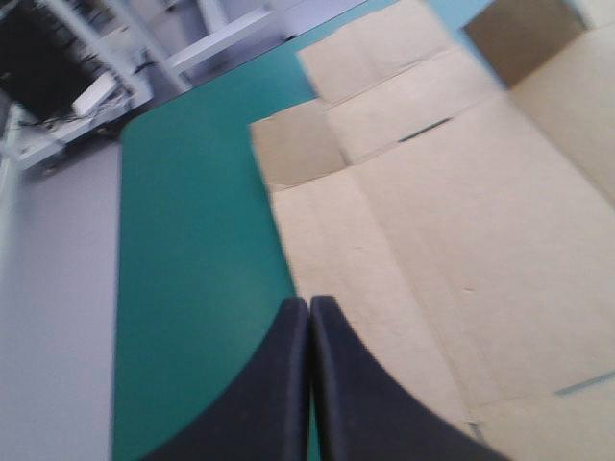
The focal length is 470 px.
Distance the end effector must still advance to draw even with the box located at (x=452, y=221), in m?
0.297 m ahead.
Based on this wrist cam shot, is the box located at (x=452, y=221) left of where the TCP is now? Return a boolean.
false
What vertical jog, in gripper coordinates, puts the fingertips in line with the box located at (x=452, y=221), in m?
Move 0.093 m down.
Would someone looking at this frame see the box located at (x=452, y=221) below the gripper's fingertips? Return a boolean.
False.
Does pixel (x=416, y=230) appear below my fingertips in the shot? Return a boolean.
False.
